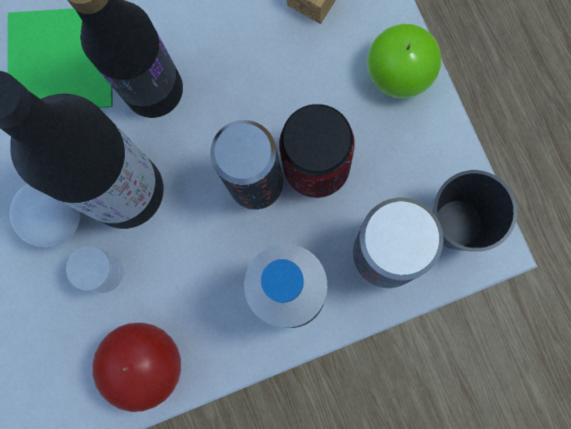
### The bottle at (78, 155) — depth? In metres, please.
Measured from the camera, the bottle at (78, 155) is 0.523 m away.

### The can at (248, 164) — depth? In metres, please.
Measured from the camera, the can at (248, 164) is 0.597 m away.

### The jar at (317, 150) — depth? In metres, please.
Measured from the camera, the jar at (317, 150) is 0.623 m away.

